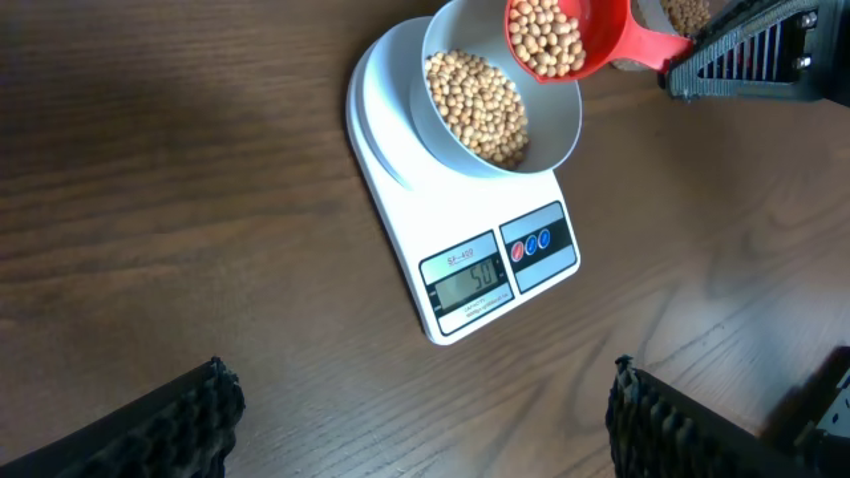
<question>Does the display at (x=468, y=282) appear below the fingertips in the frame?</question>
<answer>no</answer>
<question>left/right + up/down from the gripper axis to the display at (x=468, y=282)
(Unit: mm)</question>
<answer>29 to the right / 91 down</answer>
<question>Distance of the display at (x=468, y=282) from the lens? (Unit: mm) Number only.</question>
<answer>309</answer>
